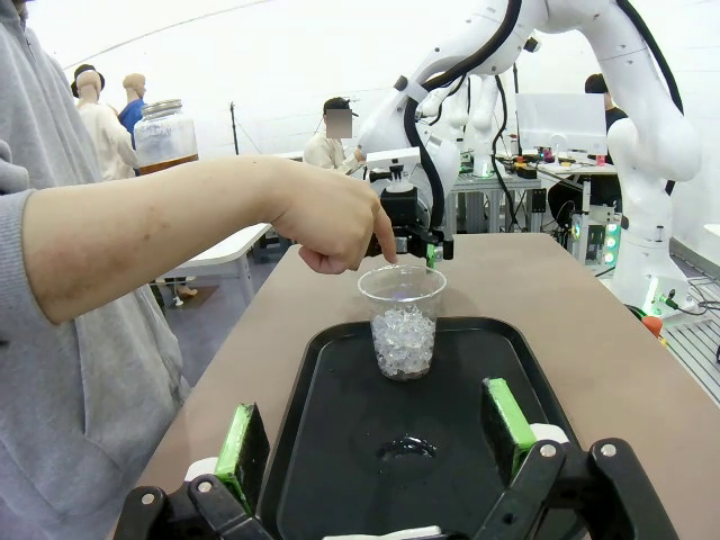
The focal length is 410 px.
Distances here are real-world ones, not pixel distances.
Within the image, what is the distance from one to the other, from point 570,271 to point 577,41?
13.286 ft

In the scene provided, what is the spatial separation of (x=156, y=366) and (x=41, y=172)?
0.27 meters

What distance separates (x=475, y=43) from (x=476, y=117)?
1.97 m

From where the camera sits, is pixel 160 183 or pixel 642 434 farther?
pixel 642 434

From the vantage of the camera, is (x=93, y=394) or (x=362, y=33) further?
(x=362, y=33)

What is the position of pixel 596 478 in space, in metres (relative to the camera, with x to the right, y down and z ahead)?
(0.063, 0.054, 0.087)

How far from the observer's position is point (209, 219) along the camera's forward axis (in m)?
0.26

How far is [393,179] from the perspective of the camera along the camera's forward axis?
0.58m

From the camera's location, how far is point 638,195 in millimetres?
664

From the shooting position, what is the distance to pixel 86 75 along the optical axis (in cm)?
175.5

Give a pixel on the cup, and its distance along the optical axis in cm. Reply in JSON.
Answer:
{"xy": [401, 325], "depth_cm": 39.8}

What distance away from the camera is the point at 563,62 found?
3413 mm

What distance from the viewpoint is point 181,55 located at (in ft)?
11.37

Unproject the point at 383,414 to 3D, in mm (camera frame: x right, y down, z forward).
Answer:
(22, 136, 387)

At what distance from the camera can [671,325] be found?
64.6 cm

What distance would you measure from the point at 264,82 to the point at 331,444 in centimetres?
384.8

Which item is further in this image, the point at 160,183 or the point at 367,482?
the point at 367,482

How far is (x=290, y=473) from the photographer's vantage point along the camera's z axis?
0.32m
